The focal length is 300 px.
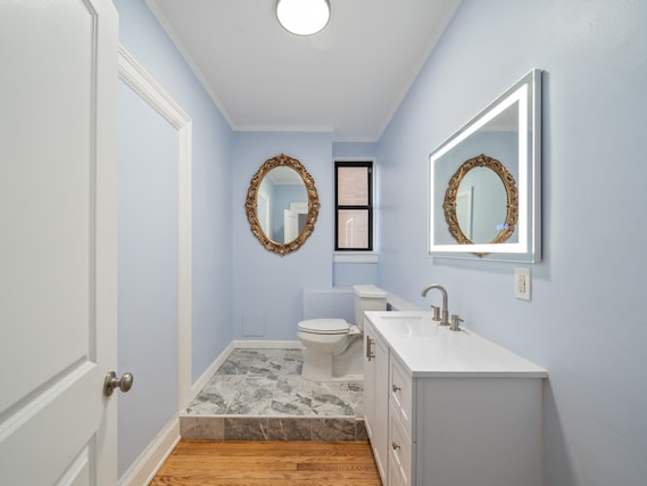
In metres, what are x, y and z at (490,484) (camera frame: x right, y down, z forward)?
(0.52, 0.75, 0.97)

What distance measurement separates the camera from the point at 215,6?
1596 millimetres

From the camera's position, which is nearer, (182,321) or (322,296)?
(182,321)

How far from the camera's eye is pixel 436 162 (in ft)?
6.03

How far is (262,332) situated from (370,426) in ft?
5.66

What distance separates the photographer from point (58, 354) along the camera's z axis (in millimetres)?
589

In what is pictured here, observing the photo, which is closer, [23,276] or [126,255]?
[23,276]

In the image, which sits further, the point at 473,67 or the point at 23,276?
the point at 473,67

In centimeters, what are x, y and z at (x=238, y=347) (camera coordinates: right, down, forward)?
(-89, 109, 315)

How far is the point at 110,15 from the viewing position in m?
0.79

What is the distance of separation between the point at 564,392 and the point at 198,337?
6.82 feet

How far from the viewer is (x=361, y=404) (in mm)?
2063

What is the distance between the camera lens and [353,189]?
366cm

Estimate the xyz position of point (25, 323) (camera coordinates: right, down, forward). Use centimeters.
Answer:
(-51, 14, 51)

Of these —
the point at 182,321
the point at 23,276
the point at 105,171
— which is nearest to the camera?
the point at 23,276

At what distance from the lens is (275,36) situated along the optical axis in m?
1.84

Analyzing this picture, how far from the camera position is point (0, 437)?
0.45m

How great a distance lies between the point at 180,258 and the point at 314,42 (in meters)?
1.60

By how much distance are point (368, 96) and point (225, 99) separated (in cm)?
123

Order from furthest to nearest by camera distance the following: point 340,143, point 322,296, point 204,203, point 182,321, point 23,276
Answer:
1. point 340,143
2. point 322,296
3. point 204,203
4. point 182,321
5. point 23,276

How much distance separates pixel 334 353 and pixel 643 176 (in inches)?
81.7

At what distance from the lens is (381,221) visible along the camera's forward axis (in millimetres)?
3310

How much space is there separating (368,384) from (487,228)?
1.03 meters
